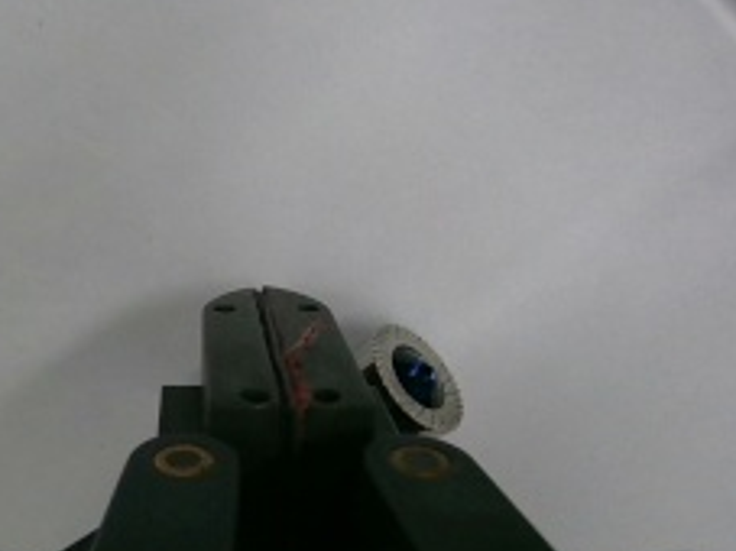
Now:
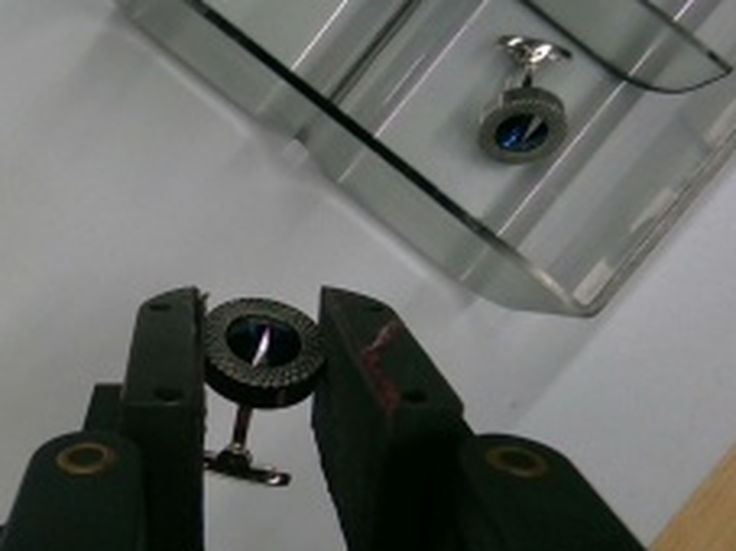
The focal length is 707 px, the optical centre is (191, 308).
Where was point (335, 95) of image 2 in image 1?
out of view
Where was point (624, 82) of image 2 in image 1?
out of view
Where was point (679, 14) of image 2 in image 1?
out of view
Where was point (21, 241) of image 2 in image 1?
out of view
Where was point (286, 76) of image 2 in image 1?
out of view
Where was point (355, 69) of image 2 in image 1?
out of view
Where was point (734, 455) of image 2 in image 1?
out of view
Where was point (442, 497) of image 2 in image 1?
on the gripper
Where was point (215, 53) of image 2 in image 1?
out of view
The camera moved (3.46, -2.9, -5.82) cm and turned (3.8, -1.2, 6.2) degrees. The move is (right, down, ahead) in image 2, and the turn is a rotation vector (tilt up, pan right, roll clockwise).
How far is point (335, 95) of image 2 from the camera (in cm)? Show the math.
Match in image 1: out of view, so can't triangulate
Depth ≈ 16.5 cm
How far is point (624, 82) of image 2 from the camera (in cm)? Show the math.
Match in image 1: out of view, so can't triangulate
Depth ≈ 16.2 cm
